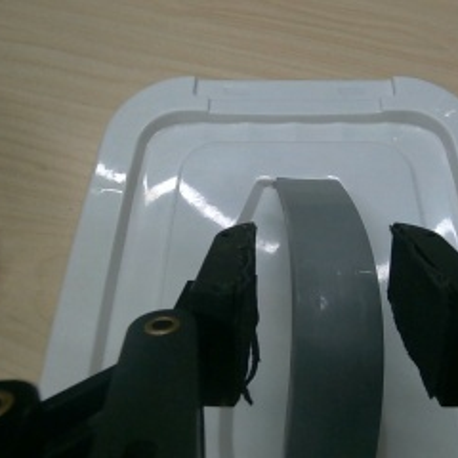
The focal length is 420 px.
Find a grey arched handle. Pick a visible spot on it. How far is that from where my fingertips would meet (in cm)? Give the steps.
Where the fingertips would meet: at (320, 253), depth: about 11.2 cm
Grey arched handle: at (333, 287), depth: about 11.1 cm
Ahead = object depth - fingertip depth = 11.1 - 11.2 = -0.1 cm
Right of the fingertips: about 0.3 cm
Down from the fingertips: about 0.9 cm
Straight-line distance = sqrt(ahead^2 + right^2 + down^2) = sqrt((-0.1)^2 + 0.3^2 + 0.9^2) = 1.0 cm
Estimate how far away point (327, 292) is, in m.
0.110
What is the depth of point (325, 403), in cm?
10.1
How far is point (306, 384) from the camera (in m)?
0.101
